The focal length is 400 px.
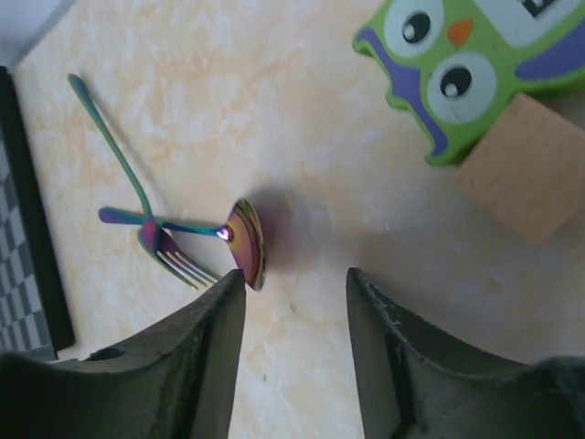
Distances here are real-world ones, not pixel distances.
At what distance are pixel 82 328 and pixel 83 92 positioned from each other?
21.7cm

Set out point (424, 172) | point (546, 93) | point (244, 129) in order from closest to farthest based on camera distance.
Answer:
point (546, 93) → point (424, 172) → point (244, 129)

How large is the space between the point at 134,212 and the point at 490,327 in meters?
0.230

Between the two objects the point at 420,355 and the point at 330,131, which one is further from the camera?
the point at 330,131

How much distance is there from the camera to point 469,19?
9.3cm

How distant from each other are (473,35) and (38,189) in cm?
43.9

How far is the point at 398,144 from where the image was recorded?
0.428 ft

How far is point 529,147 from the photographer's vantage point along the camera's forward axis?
0.272 ft

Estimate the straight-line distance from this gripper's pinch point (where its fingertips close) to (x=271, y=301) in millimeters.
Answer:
41

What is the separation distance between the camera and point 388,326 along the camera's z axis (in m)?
0.089

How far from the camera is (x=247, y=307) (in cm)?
19.8

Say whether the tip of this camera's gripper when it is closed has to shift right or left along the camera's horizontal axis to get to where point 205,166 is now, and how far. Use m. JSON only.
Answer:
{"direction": "left", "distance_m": 0.047}

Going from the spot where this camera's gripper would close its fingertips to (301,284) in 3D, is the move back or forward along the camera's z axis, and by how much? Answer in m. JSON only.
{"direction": "forward", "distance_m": 0.021}

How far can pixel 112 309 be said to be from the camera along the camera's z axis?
0.319 metres

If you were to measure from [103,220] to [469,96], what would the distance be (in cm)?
27.9

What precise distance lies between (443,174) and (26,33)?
0.454 meters

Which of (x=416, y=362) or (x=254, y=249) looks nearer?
(x=416, y=362)

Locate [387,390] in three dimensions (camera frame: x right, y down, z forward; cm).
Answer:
(2.0, 3.6, 8.2)

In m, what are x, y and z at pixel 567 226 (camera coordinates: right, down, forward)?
(0.072, 0.002, 0.100)

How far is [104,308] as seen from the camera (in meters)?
0.331

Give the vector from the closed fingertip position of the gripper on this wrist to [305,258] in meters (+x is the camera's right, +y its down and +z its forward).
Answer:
(0.004, -0.005, 0.018)

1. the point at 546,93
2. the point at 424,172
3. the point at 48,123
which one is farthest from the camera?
the point at 48,123

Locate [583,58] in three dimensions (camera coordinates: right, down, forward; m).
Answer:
(0.061, -0.034, 0.080)

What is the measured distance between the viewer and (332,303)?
15.9 cm

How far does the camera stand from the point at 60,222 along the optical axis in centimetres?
38.0

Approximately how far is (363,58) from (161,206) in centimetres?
15.8

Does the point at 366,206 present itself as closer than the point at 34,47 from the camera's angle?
Yes
